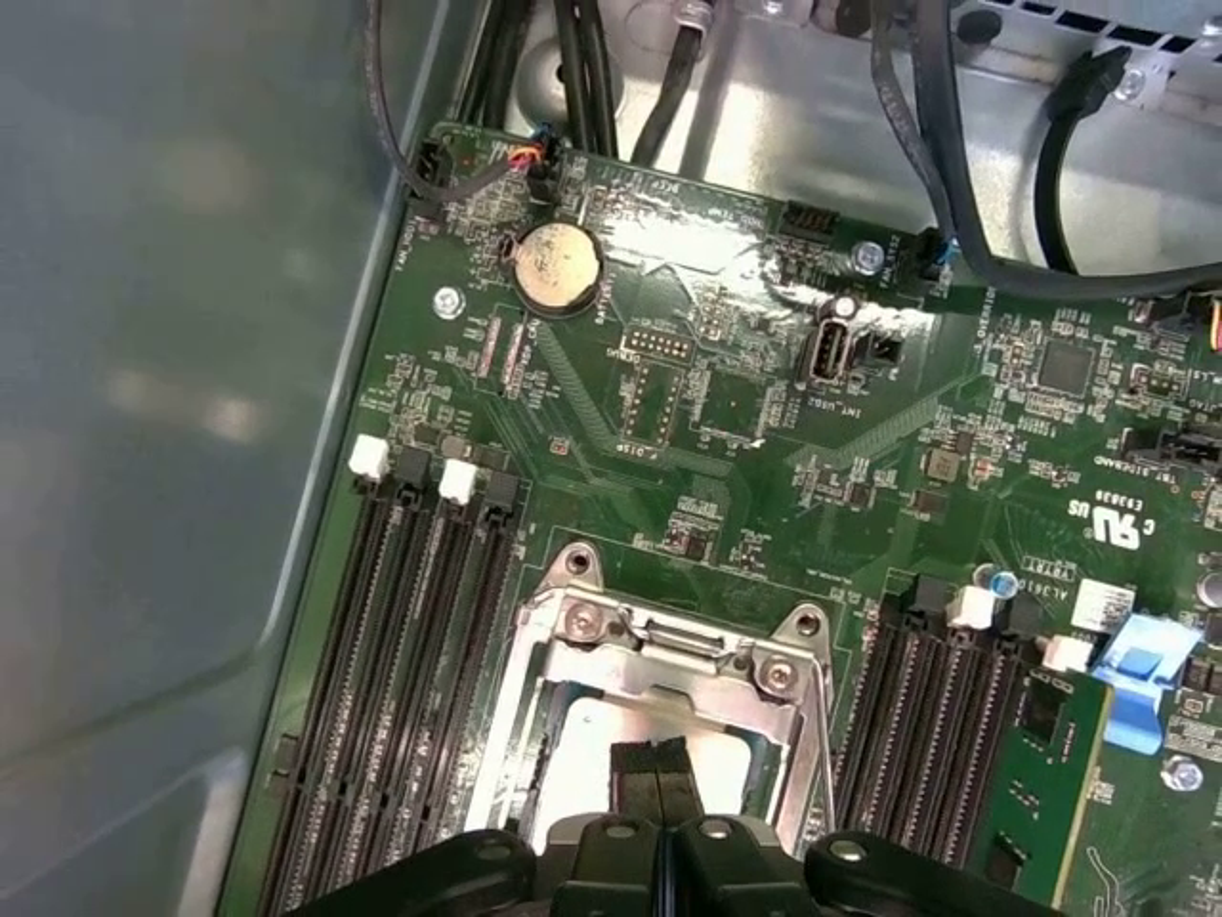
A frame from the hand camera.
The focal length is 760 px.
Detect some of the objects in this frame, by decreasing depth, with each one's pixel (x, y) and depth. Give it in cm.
1. black cable: [506, 67]; 20.0 cm
2. black cable: [680, 69]; 19.9 cm
3. black cable: [472, 100]; 19.8 cm
4. black cable: [573, 71]; 19.3 cm
5. black cable: [592, 39]; 19.2 cm
6. silver screw: [1133, 85]; 19.2 cm
7. silver screw: [447, 304]; 18.2 cm
8. green motherboard: [751, 409]; 18.0 cm
9. silver screw: [867, 258]; 17.9 cm
10. black memory slot: [480, 621]; 17.9 cm
11. black memory slot: [386, 614]; 17.9 cm
12. black memory slot: [453, 530]; 17.8 cm
13. black memory slot: [375, 514]; 17.8 cm
14. black memory slot: [867, 709]; 17.4 cm
15. silver screw: [1179, 772]; 17.4 cm
16. silver screw: [583, 621]; 17.4 cm
17. blue plastic clip: [1144, 658]; 17.1 cm
18. black cable: [499, 169]; 16.5 cm
19. black cable: [940, 115]; 12.9 cm
20. silver screw: [848, 851]; 10.6 cm

